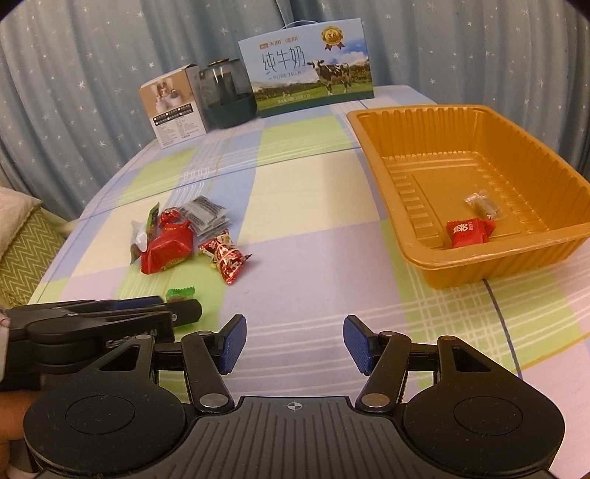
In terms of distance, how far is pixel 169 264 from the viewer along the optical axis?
27.8cm

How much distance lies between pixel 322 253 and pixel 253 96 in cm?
51.4

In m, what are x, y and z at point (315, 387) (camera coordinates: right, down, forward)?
(0.014, 0.086, 0.165)

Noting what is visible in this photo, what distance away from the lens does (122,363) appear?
71mm

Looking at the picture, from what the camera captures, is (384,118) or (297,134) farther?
(297,134)

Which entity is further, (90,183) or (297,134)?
(90,183)

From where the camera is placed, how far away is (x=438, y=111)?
299mm

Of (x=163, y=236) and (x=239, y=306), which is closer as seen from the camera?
(x=239, y=306)

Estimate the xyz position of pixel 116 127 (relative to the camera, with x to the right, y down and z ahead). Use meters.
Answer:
(-0.664, -0.475, 0.793)

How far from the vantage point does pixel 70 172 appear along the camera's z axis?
894mm

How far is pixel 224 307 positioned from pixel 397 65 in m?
0.821

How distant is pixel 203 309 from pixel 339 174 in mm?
232

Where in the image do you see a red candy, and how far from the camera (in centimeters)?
(466,231), 19.1 centimeters

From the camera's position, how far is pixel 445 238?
226mm

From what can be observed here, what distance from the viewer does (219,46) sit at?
0.672 metres

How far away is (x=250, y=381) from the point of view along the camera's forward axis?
0.581ft

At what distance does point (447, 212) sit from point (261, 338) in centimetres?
21.4

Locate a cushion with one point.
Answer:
(22, 240)

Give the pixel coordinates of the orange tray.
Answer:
[416,258]

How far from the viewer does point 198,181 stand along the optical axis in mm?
423
